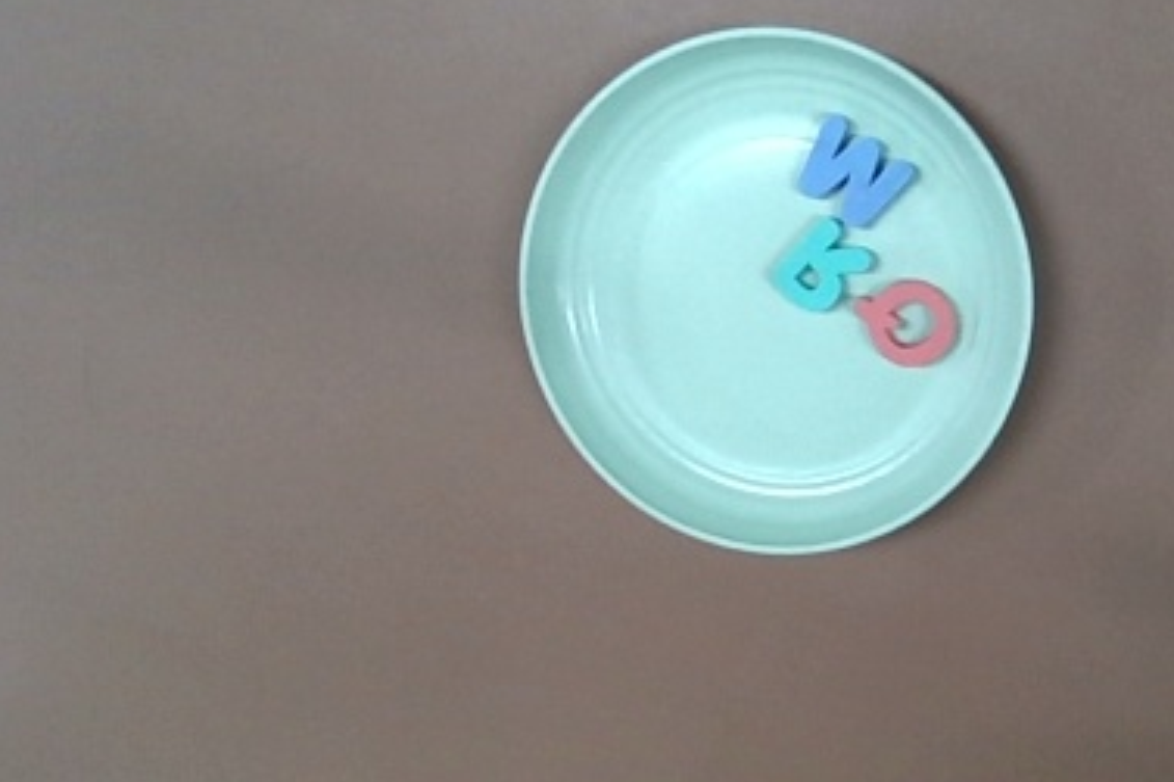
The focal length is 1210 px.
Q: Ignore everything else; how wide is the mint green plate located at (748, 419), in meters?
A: 0.198 meters.
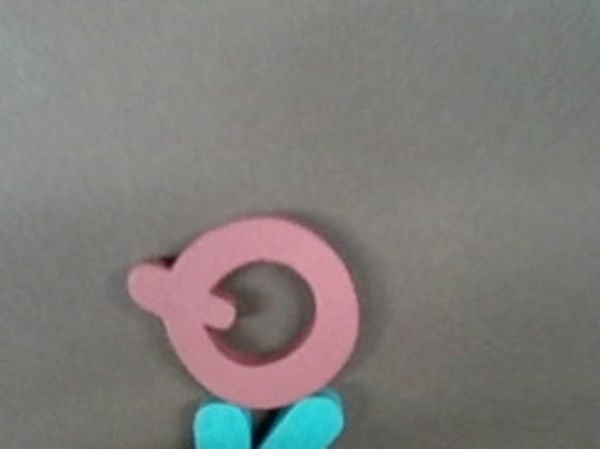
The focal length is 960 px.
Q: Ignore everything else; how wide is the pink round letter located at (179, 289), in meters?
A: 0.031 meters.
